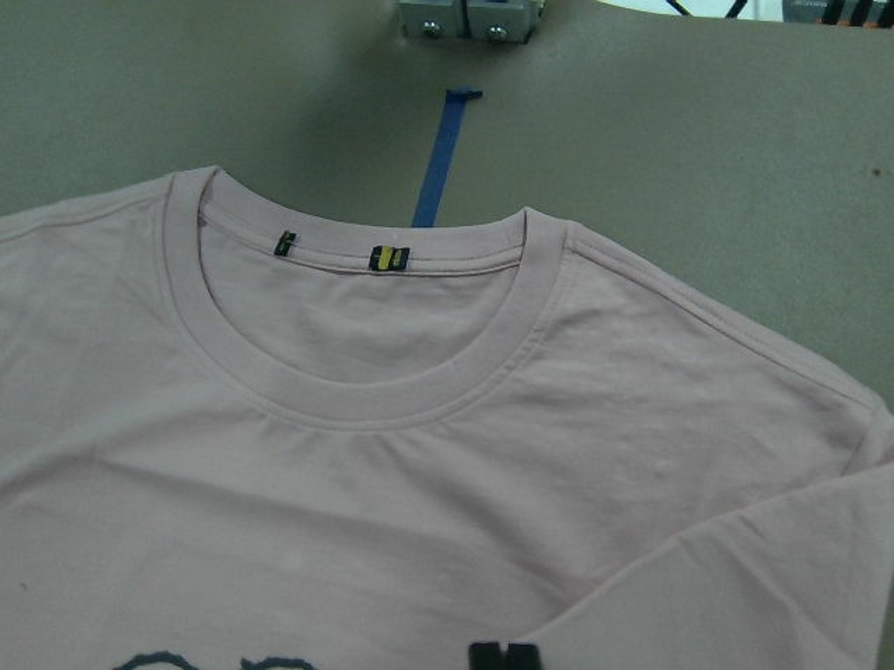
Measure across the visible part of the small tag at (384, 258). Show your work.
True size ≈ 1.6 cm
Opposite edges: (370, 258), (407, 258)
Size in the image = 407 − 370 = 37 px
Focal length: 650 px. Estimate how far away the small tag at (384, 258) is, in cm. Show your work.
Depth = focal length × true size ÷ size in the image = 650 × 1.6 ÷ 37 = 28.1 cm
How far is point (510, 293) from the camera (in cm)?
27.4
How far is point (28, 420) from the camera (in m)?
0.282
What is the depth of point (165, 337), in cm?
28.9
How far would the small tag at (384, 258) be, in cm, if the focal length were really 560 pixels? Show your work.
Depth = focal length × true size ÷ size in the image = 560 × 1.6 ÷ 37 = 24.2 cm
